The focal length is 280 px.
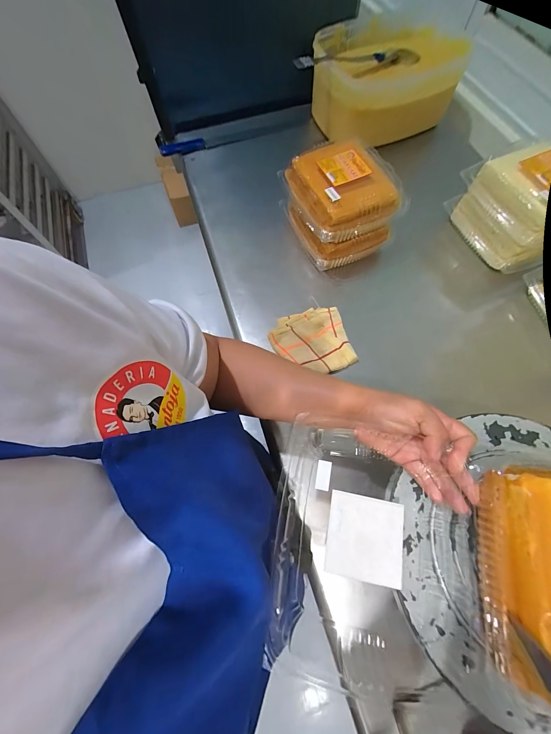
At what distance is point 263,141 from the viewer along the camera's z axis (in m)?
0.794

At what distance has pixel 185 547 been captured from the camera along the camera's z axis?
0.162 meters

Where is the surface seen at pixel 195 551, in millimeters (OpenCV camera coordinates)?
(-46, 107, 164)

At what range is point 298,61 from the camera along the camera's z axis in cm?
58.4

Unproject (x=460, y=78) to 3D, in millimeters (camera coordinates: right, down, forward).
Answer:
(429, -668, 653)

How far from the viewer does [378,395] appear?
0.307 m

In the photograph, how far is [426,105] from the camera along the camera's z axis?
691mm

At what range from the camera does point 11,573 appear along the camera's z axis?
11.6 centimetres

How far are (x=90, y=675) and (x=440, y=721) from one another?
430mm

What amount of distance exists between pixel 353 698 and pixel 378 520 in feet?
0.838

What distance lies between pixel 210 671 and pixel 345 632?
0.314 metres

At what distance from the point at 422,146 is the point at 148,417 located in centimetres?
101.6

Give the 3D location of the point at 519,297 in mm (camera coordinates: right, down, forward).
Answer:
(486, -138, 563)

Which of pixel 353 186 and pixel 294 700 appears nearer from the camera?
pixel 353 186

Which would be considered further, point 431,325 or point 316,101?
point 316,101

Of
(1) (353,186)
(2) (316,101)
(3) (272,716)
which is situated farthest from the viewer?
(3) (272,716)

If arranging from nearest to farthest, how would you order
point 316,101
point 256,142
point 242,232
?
point 242,232, point 316,101, point 256,142

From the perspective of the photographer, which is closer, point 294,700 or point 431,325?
point 431,325

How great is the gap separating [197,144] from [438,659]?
1043 millimetres

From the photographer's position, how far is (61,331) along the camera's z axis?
0.467 ft

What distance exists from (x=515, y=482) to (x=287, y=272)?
483 mm

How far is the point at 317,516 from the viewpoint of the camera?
0.416 meters

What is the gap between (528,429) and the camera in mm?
342
